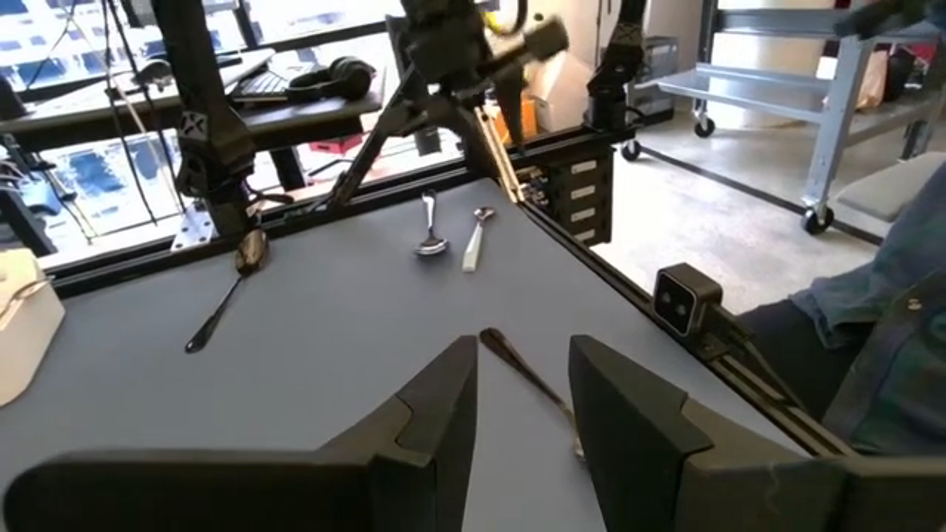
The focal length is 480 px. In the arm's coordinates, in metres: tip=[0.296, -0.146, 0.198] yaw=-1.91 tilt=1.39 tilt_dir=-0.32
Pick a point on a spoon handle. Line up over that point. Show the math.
Spoon handle: at (522, 368)
Going straight down, the gripper lands: below the picture
Offset right in the picture ≈ 0.005 m
Offset up in the picture ≈ 0.212 m
Picture right, in the arm's axes = (cos(yaw), sin(yaw)) = (cos(-1.91), sin(-1.91)) = (-0.333, -0.943)
Picture up, in the arm's axes = (-sin(yaw), cos(yaw)) = (0.943, -0.333)
Move = offset right * picture right + offset up * picture up = 0.005 * (-0.333, -0.943) + 0.212 * (0.943, -0.333) = (0.198, -0.075) m
Goal = tip + move = (0.296, -0.146) + (0.198, -0.075) = (0.494, -0.221) m
Distance to move = sqrt(0.198^2 + (-0.075)^2) = 0.212 m
Lined up already (within 0.02 m)? 0.212 >= 0.02, so no
